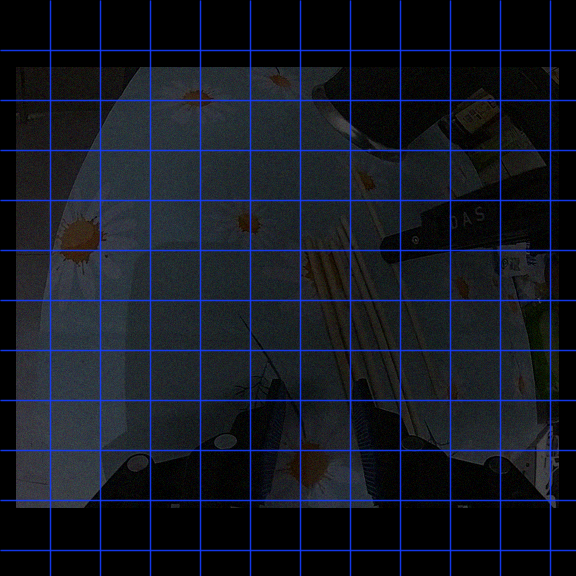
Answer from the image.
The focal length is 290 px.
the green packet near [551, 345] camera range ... 0.258 m
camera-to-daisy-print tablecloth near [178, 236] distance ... 0.139 m
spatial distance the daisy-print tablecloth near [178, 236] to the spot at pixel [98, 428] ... 0.097 m
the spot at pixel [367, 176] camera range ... 0.228 m
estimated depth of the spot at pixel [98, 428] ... 0.092 m
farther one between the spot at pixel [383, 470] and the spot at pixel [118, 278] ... the spot at pixel [118, 278]
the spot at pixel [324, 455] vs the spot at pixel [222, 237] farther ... the spot at pixel [222, 237]
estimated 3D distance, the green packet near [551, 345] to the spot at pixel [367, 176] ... 0.321 m
